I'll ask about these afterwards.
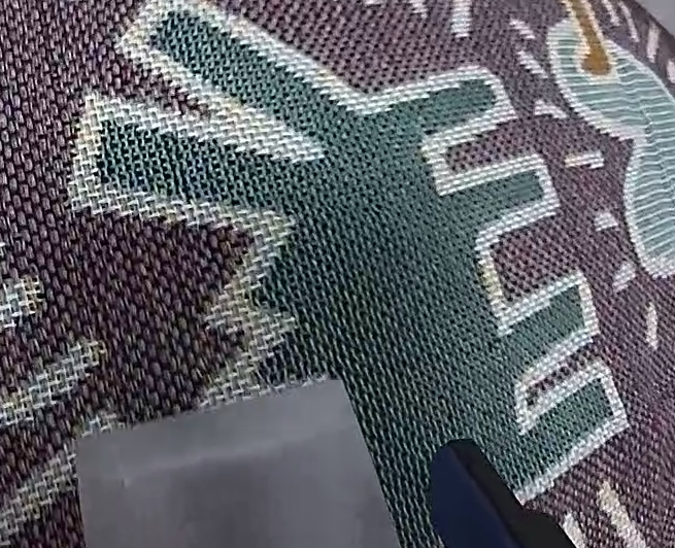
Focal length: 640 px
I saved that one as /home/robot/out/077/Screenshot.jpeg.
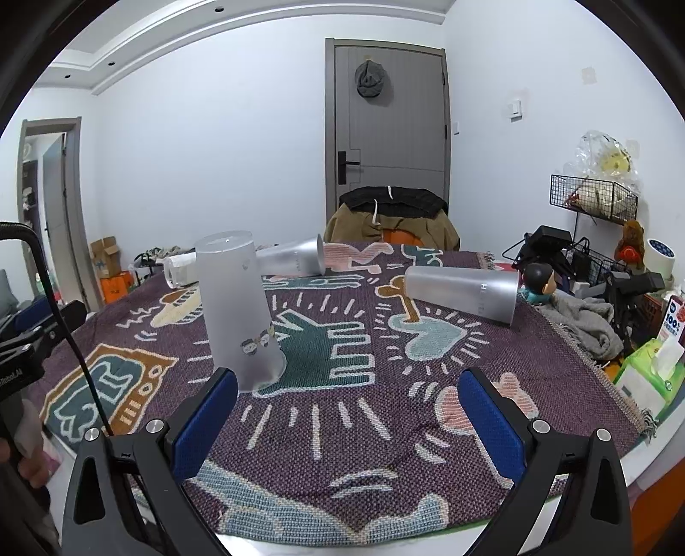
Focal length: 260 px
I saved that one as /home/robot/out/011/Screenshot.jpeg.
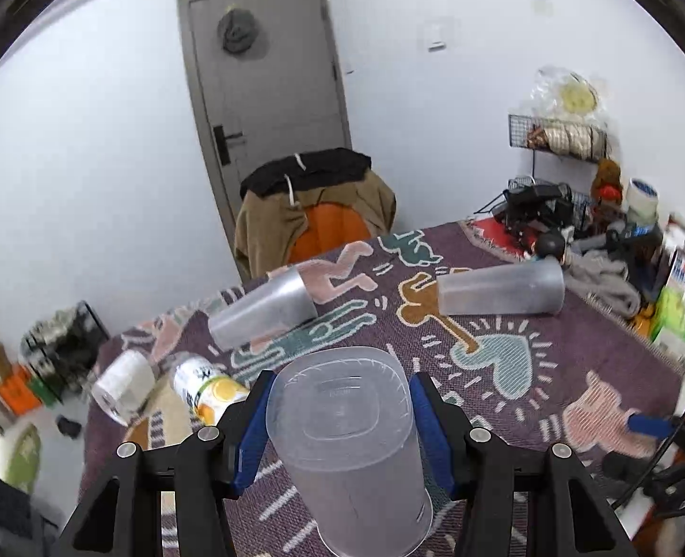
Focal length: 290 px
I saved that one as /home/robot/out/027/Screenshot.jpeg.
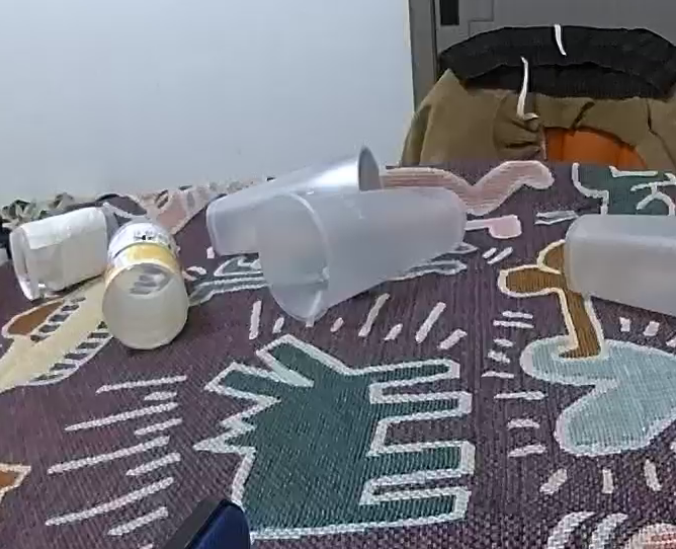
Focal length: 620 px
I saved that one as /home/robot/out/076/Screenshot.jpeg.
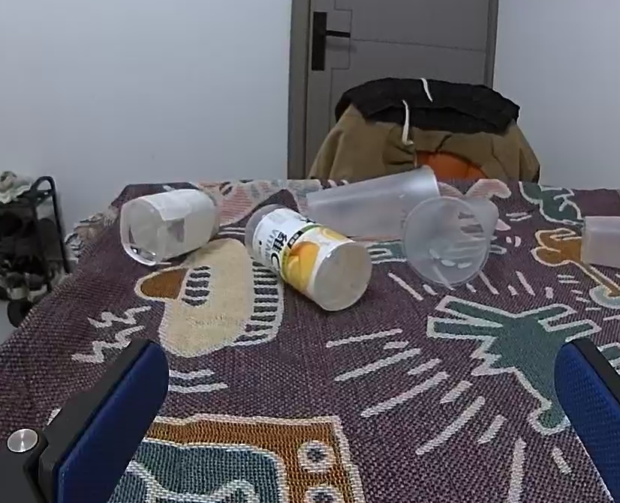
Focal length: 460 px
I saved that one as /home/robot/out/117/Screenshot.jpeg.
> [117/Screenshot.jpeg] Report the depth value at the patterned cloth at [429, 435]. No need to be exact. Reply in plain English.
Roughly 26 centimeters from the viewpoint.
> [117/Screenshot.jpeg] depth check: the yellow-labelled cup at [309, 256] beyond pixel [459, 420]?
yes
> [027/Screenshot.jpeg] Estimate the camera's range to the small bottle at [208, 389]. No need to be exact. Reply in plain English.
The small bottle at [208, 389] sits about 27 centimeters away.
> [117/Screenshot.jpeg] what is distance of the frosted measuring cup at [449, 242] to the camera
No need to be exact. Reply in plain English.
The frosted measuring cup at [449, 242] sits about 42 centimeters away.
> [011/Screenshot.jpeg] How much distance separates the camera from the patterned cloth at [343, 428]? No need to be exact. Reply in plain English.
The depth is 21 centimeters.
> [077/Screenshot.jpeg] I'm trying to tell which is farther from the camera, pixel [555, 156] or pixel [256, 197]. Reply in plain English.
I'd go with pixel [555, 156].
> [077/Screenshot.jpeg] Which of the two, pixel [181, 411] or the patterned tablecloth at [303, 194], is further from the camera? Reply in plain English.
The patterned tablecloth at [303, 194] is the farther one.
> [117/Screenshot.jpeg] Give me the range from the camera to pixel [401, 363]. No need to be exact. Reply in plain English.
It's 33 centimeters away.
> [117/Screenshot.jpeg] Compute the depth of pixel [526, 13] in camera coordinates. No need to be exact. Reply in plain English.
Its depth is about 148 centimeters.
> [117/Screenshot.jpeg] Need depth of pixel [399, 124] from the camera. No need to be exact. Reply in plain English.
About 118 centimeters from the camera.
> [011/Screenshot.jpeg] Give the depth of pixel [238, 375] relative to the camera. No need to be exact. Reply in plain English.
The camera is 24 centimeters from pixel [238, 375].
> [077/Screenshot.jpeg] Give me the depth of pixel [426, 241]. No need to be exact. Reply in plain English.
That's 18 centimeters.
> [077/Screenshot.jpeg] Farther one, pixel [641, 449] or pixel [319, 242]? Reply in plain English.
Farther: pixel [641, 449]
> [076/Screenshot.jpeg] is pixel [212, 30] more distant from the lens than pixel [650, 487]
yes
